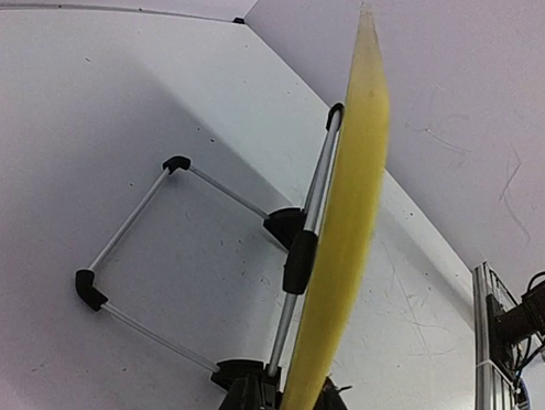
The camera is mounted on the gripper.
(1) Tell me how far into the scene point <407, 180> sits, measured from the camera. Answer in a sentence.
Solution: Measured from the camera, point <407, 180> is 725 mm away.
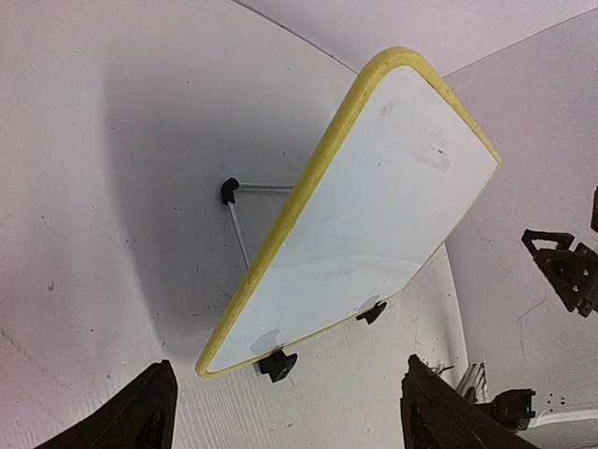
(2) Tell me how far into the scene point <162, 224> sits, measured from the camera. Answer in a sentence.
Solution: Measured from the camera, point <162, 224> is 222 mm away.
